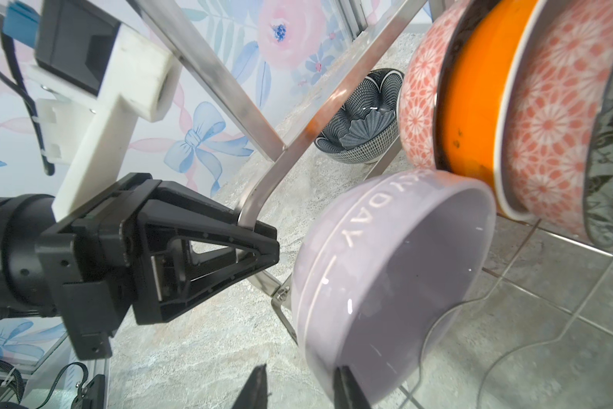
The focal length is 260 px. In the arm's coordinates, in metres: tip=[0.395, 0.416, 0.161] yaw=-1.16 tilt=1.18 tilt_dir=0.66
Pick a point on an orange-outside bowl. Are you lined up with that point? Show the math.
Orange-outside bowl: pixel (473, 111)
Spot straight below the gripper: (396, 408)
Offset right in the image ~ 0.093 m
Offset up in the image ~ 0.098 m
Image right, in the arm's axes = (cos(yaw), sin(yaw)) = (cos(-1.16), sin(-1.16)) = (0.399, -0.917)
Image up, in the arm's axes = (-sin(yaw), cos(yaw)) = (0.917, 0.399)
Move = offset right * image right + offset up * image up = 0.093 * (0.399, -0.917) + 0.098 * (0.917, 0.399) = (0.127, -0.046) m
Target = tip + move = (0.395, 0.416) + (0.127, -0.046) = (0.522, 0.370) m
Distance to move = sqrt(0.127**2 + (-0.046)**2) = 0.135 m
Lined up (within 0.02 m)? 0.135 >= 0.02, so no
